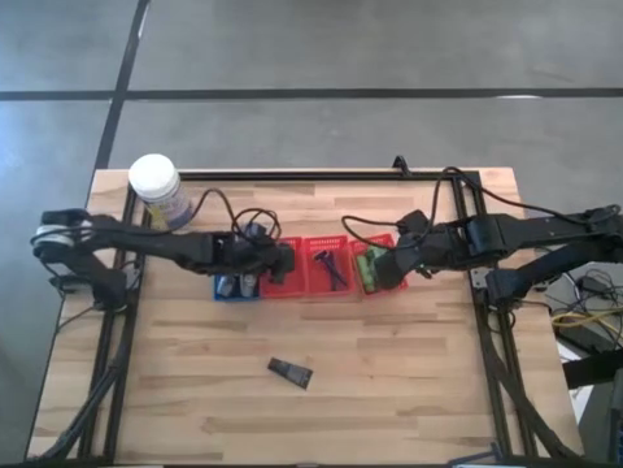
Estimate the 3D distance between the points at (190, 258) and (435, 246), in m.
0.427
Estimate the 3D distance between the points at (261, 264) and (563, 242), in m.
0.558
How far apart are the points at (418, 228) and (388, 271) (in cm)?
9.7
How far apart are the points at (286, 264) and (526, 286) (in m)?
0.508
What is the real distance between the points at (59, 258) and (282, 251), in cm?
41.4
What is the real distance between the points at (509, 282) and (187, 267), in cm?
67.3
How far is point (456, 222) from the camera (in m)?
0.675
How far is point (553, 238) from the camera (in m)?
0.635
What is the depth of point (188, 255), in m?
0.759
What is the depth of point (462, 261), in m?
0.649
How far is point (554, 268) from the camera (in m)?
0.793
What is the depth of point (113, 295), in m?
0.899
